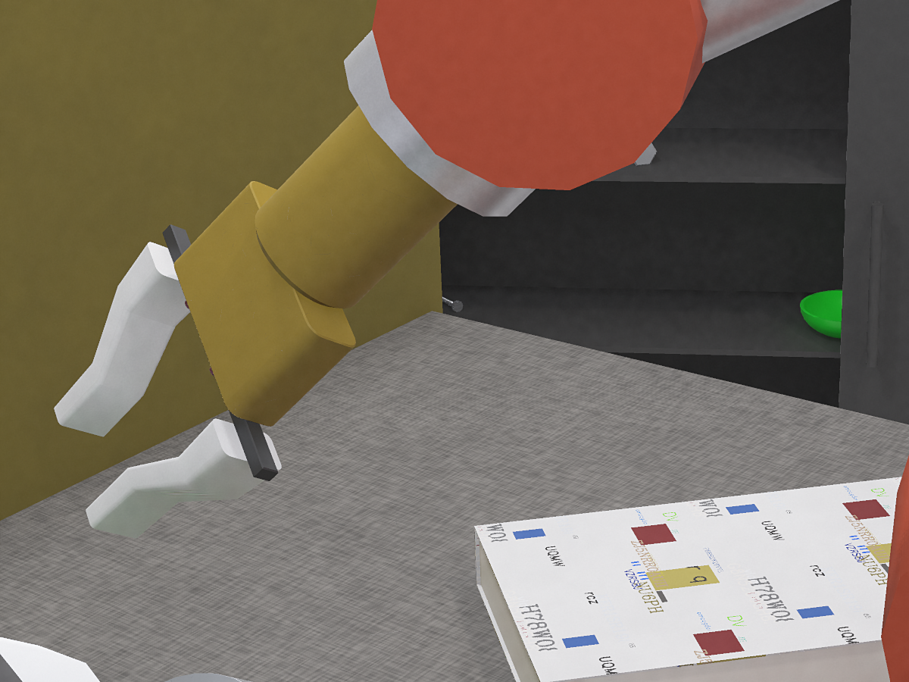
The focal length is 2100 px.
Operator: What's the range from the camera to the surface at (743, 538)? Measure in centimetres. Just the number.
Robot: 105.9
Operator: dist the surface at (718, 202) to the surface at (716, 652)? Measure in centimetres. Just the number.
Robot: 128.7
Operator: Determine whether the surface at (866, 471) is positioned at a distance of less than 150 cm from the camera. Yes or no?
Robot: Yes.
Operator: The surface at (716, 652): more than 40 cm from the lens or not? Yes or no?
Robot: Yes.
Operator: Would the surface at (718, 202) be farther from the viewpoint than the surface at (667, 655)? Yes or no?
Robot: Yes.
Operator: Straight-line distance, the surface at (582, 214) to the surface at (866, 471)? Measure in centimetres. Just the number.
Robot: 104.9
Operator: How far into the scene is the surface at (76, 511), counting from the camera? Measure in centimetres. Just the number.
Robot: 119.8
